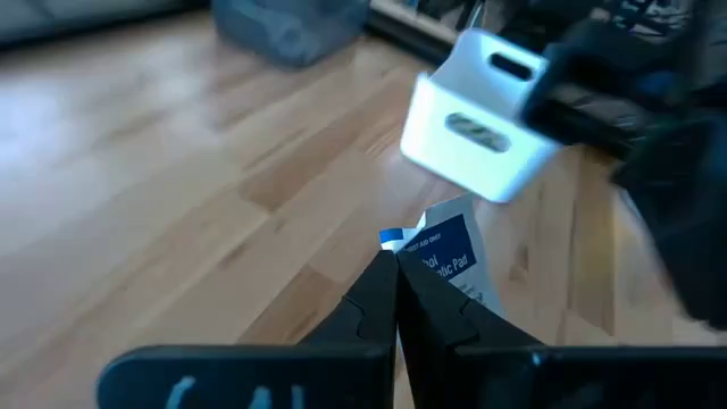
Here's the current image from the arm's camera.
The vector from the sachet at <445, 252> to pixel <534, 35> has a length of 45.9 cm.
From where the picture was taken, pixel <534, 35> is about 46.8 cm away.
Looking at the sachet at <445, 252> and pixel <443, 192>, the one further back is pixel <443, 192>.
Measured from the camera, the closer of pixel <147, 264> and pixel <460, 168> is pixel <147, 264>.
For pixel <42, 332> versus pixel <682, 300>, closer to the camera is pixel <682, 300>.
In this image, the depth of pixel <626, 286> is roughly 32.1 cm.
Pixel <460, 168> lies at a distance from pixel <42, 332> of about 31.4 cm.
